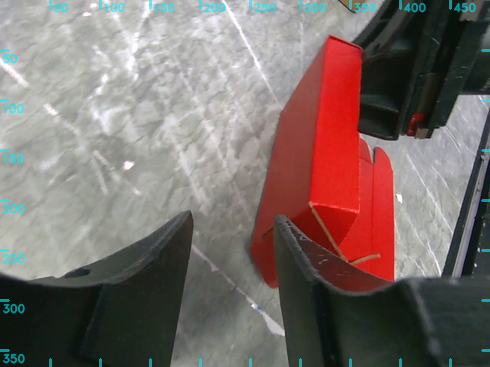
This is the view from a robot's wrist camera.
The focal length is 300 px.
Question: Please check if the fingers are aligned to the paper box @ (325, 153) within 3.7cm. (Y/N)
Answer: N

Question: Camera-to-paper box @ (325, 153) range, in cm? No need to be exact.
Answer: About 15cm

